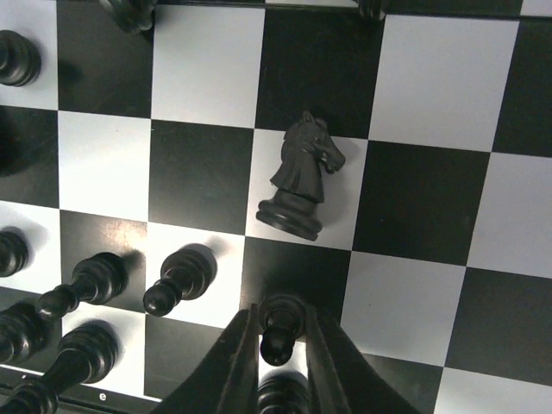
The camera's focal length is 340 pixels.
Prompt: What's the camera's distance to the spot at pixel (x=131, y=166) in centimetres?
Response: 10cm

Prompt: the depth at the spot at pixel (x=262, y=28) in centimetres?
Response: 9cm

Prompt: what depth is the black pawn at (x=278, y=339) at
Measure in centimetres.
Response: 8cm

